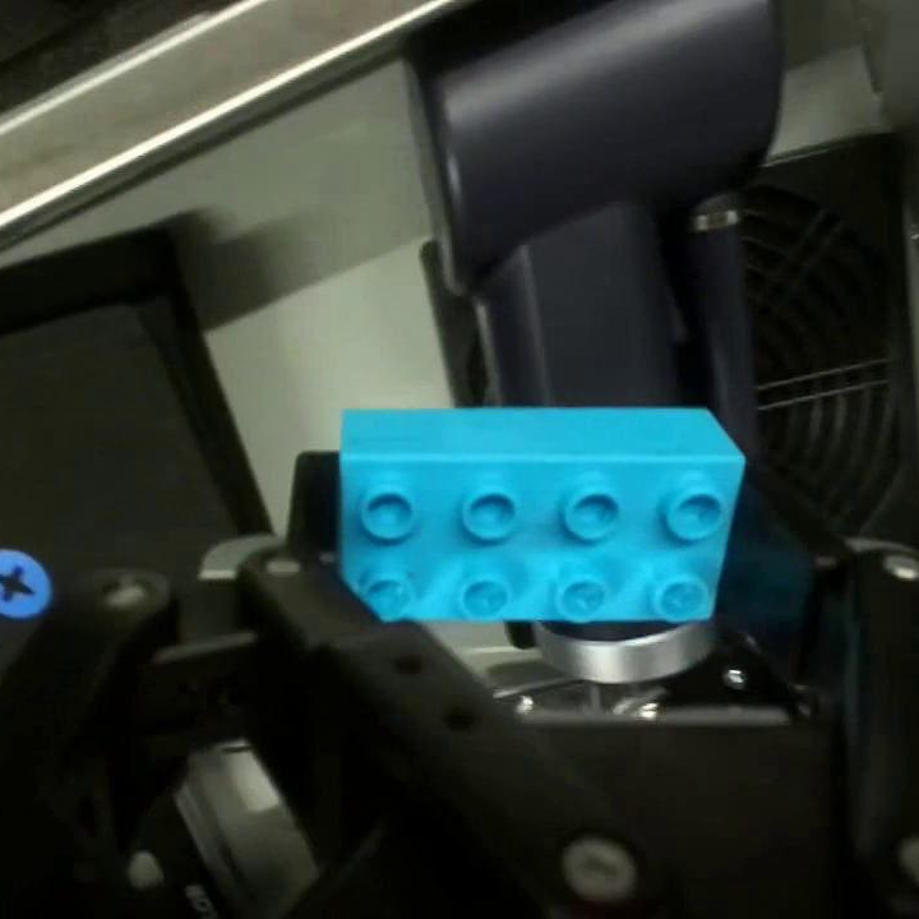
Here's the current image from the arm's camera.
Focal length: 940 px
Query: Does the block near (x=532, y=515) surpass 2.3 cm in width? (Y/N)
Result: Y
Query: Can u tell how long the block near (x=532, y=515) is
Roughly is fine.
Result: Around 6 cm, longest side.
